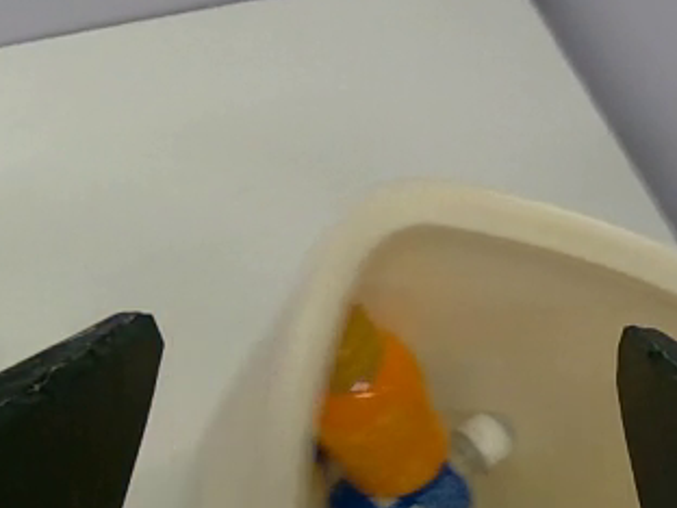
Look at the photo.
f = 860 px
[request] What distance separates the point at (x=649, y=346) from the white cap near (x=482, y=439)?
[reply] 35.9cm
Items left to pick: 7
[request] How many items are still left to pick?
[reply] There are 7 items left to pick.
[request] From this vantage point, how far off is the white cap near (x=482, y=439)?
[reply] 47.4cm
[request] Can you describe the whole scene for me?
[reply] A cream container with rounded edges sits on a plain, whitish surface. Inside it are an orange item, something blue and a small piece with a white end, all slightly blurry. Two black gripper fingers reach in from the left and right edges.
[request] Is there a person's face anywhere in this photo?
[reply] No, there isn't.
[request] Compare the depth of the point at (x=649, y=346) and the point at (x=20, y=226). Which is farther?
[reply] The point at (x=20, y=226)
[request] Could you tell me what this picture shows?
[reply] It shows a cream-coloured bin on a pale surface, with a few colourful items inside and dark gripper fingers at the sides of the view.
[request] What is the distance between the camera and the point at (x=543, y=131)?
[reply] 71.6cm
